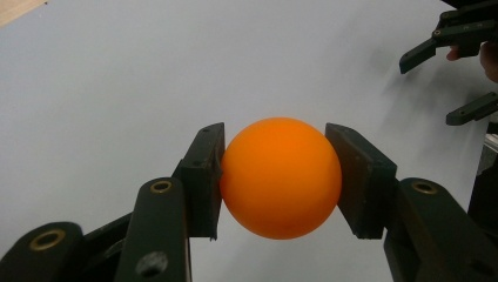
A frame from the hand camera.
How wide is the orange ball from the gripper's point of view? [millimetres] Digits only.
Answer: 42
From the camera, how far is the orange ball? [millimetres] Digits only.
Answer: 80
